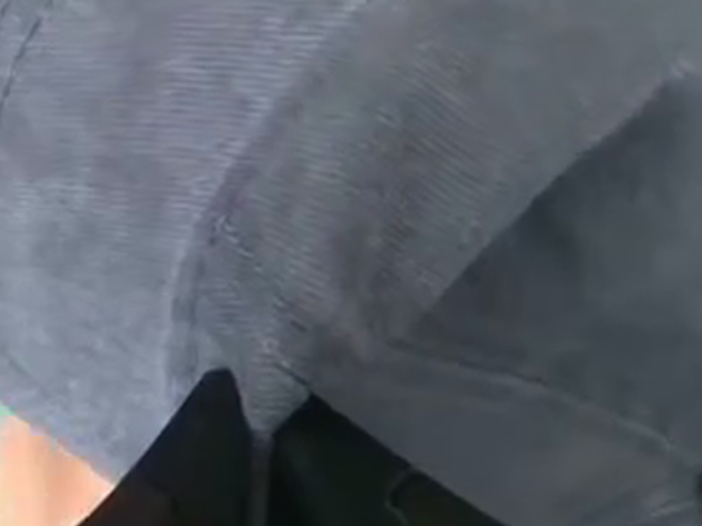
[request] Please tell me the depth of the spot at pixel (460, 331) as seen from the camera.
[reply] 5.2 inches
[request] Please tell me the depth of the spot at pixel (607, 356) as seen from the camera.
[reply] 5.7 inches
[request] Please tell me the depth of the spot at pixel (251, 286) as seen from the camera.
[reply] 3.8 inches
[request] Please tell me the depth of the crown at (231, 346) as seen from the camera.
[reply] 3.8 inches
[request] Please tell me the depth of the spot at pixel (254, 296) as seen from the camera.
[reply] 3.7 inches
